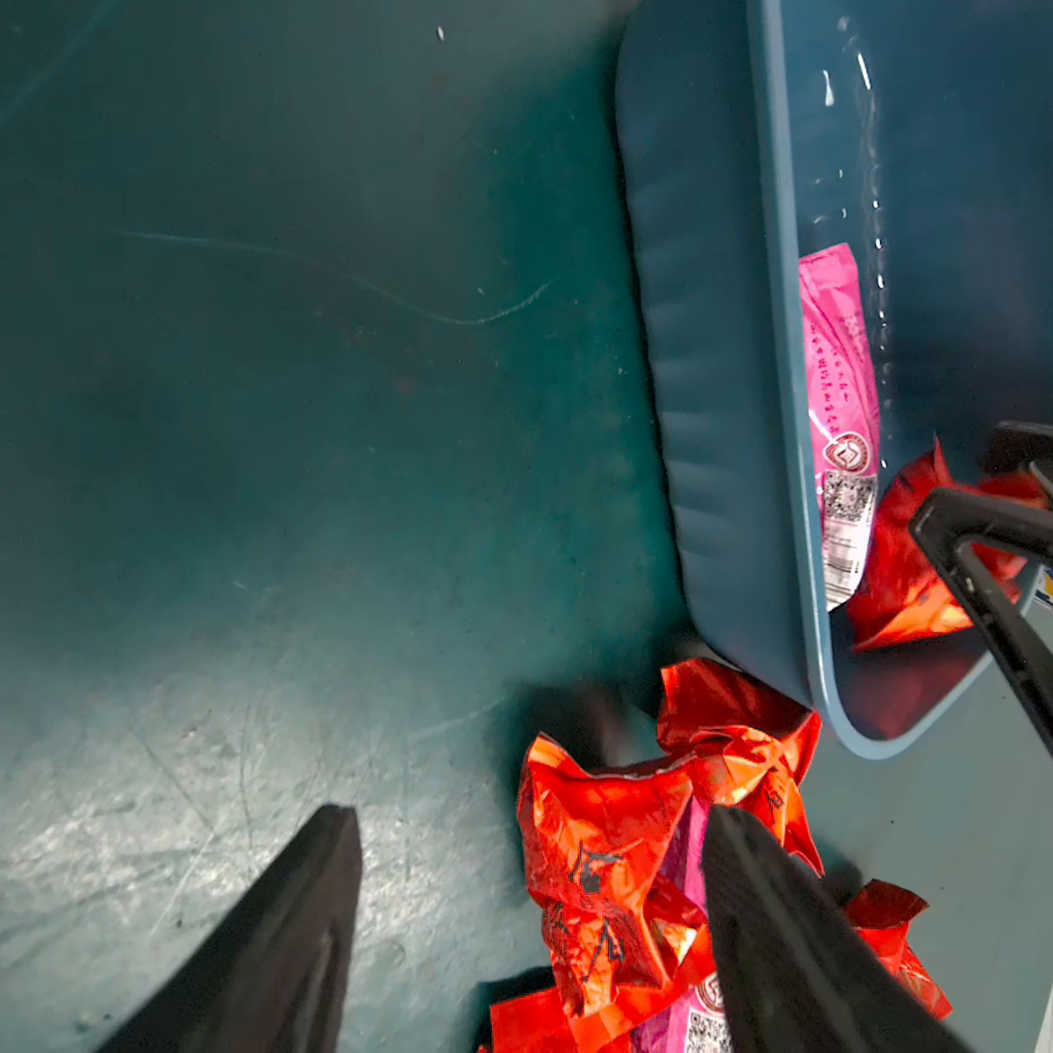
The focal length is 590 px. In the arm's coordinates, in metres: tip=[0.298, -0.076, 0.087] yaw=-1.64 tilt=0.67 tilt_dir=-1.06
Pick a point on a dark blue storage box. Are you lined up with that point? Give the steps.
Dark blue storage box: pixel (820, 122)
Where the gripper would land if lowered vertically: (379, 683)
Gap right in the image ≈ 0.176 m
Gap up in the image ≈ 0.173 m
Image right, in the arm's axes = (cos(yaw), sin(yaw)) = (cos(-1.64), sin(-1.64)) = (-0.069, -0.998)
Image up, in the arm's axes = (-sin(yaw), cos(yaw)) = (0.998, -0.069)
Move = gap right × image right + gap up × image up = 0.176 × (-0.069, -0.998) + 0.173 × (0.998, -0.069) = (0.161, -0.188) m
New position = tip + move = (0.298, -0.076) + (0.161, -0.188) = (0.459, -0.264) m
Length of the move = √(0.161² + (-0.188)²) = 0.248 m
Lined up (within 0.02 m)? 0.248 ≥ 0.02, so no
